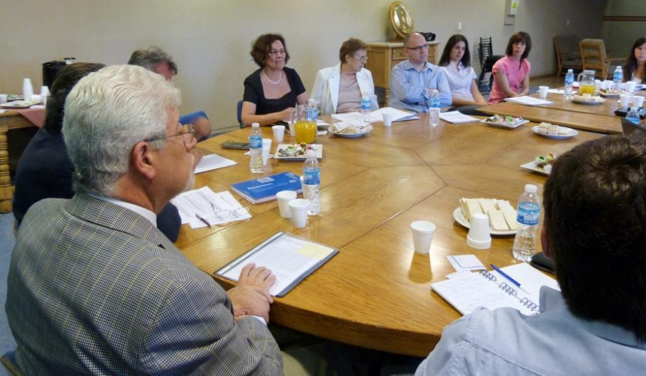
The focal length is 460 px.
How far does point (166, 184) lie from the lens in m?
1.08

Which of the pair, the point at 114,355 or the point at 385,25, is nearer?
the point at 114,355

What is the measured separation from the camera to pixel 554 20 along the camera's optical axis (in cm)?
1012

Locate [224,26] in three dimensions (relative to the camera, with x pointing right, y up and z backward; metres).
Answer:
(-1.04, 1.71, -4.92)

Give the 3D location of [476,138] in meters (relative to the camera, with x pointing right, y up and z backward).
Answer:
(0.88, 0.28, -2.64)

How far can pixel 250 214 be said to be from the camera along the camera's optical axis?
1.64 m

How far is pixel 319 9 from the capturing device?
570 cm

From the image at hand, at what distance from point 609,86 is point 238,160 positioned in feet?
12.2

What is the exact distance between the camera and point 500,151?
2.38m

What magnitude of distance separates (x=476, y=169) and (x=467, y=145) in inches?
17.7

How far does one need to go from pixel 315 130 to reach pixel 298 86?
117 centimetres

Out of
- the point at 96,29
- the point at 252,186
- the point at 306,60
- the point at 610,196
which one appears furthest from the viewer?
the point at 306,60

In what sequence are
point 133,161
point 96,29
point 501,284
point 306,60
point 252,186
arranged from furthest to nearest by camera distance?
point 306,60 → point 96,29 → point 252,186 → point 501,284 → point 133,161

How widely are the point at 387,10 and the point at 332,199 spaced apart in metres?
5.48

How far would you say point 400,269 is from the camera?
1269mm

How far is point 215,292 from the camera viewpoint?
89 cm

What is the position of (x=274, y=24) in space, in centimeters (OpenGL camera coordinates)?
(-56, 187, -529)

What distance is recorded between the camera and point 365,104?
10.6ft

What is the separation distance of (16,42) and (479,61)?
23.9 feet

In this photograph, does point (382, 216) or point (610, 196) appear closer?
point (610, 196)

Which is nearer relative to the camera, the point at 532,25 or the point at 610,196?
the point at 610,196

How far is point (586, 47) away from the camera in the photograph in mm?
8461

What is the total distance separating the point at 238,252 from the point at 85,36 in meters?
3.57
